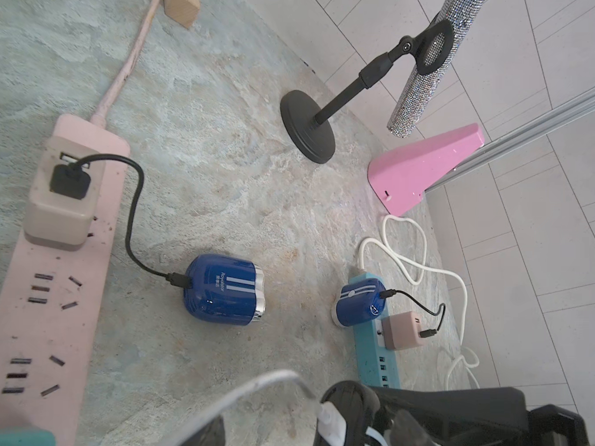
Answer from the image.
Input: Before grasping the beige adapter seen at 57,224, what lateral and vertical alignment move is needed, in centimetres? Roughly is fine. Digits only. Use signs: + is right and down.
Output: (-13, -3)
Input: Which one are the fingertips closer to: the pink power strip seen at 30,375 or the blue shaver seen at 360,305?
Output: pink power strip
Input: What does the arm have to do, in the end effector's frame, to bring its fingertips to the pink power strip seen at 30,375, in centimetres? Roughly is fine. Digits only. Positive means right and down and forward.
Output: (-15, 4, 5)
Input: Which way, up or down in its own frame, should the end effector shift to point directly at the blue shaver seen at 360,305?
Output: down
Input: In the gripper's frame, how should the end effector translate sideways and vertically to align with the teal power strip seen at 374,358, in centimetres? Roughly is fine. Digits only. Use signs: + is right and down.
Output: (9, 20)
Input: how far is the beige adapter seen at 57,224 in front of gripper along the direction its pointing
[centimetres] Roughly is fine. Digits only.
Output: 8
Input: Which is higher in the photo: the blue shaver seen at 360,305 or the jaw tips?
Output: the blue shaver seen at 360,305
